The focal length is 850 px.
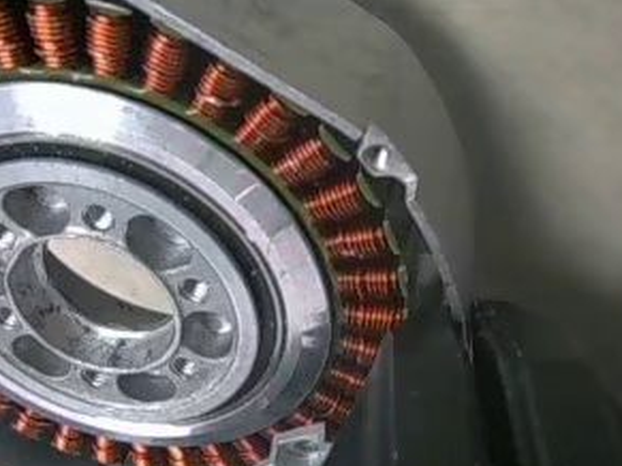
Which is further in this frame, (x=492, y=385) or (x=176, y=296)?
(x=176, y=296)

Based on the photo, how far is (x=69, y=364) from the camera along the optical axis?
0.12 meters

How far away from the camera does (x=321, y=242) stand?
0.09 meters

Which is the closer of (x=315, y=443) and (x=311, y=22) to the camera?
(x=311, y=22)

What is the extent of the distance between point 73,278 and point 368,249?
49mm

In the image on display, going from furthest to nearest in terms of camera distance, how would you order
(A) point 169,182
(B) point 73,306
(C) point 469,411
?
(B) point 73,306, (A) point 169,182, (C) point 469,411

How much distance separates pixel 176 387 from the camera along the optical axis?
11.3cm

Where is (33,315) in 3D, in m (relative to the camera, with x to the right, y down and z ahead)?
(-0.036, 0.011, 0.114)

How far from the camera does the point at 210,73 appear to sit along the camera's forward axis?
85mm

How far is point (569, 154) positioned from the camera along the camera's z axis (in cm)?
10.1

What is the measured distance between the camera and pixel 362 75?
0.286 ft

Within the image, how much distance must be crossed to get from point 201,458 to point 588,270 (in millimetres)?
60

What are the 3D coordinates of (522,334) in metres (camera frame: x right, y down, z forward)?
(0.021, 0.010, 0.080)

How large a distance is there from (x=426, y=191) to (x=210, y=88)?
0.079 feet

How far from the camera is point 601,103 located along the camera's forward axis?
95 mm

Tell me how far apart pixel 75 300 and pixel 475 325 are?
0.06 m

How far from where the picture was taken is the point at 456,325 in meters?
0.09

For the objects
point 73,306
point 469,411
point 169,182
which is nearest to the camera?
point 469,411

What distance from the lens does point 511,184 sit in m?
0.11

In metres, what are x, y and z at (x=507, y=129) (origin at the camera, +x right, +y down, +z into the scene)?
(0.025, -0.013, 0.105)

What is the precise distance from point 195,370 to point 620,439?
6.0 centimetres
